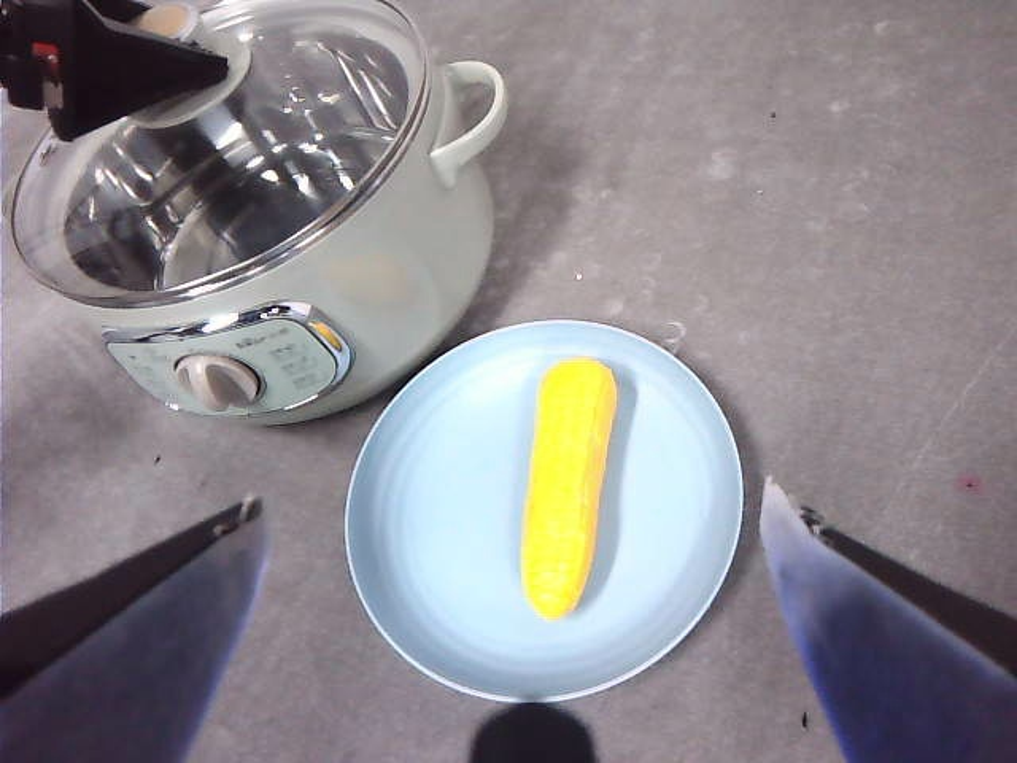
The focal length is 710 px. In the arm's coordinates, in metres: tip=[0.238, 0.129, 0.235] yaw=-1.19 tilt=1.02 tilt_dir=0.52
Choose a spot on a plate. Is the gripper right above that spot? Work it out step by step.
Plate: pixel (445, 526)
Where the gripper would land: (624, 737)
Offset right in the picture ~ -0.085 m
Offset up in the picture ~ 0.101 m
Picture right, in the arm's axes = (cos(yaw), sin(yaw)) = (cos(-1.19), sin(-1.19)) = (0.372, -0.928)
Picture up, in the arm's axes = (-sin(yaw), cos(yaw)) = (0.928, 0.372)
Move = offset right * picture right + offset up * picture up = -0.085 * (0.372, -0.928) + 0.101 * (0.928, 0.372) = (0.062, 0.116) m
Goal = tip + move = (0.238, 0.129) + (0.062, 0.116) = (0.300, 0.245) m
Distance to move = sqrt(0.062**2 + 0.116**2) = 0.132 m
Lined up (within 0.02 m)? 0.132 >= 0.02, so no
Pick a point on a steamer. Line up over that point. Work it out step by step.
Steamer: pixel (399, 256)
Where the gripper would land: (624, 737)
Offset right in the picture ~ -0.087 m
Offset up in the picture ~ 0.204 m
Picture right, in the arm's axes = (cos(yaw), sin(yaw)) = (cos(-1.19), sin(-1.19)) = (0.372, -0.928)
Picture up, in the arm's axes = (-sin(yaw), cos(yaw)) = (0.928, 0.372)
Move = offset right * picture right + offset up * picture up = -0.087 * (0.372, -0.928) + 0.204 * (0.928, 0.372) = (0.157, 0.157) m
Goal = tip + move = (0.238, 0.129) + (0.157, 0.157) = (0.395, 0.286) m
Distance to move = sqrt(0.157**2 + 0.157**2) = 0.222 m
Lined up before the move (within 0.02 m)? 0.222 >= 0.02, so no
